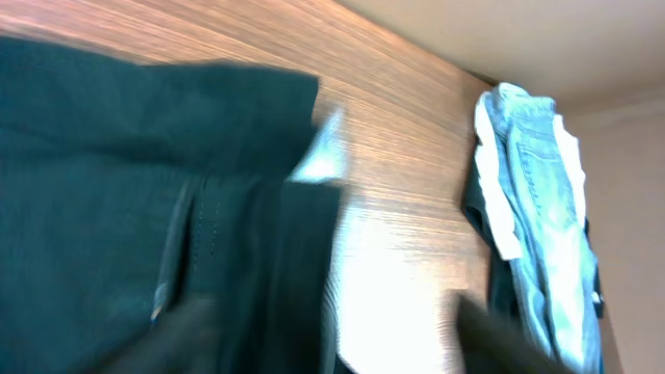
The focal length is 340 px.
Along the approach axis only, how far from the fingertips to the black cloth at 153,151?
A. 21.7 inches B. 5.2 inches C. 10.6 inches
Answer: B
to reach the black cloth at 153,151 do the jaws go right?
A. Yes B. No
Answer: B
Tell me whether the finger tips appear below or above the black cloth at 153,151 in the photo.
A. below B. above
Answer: A
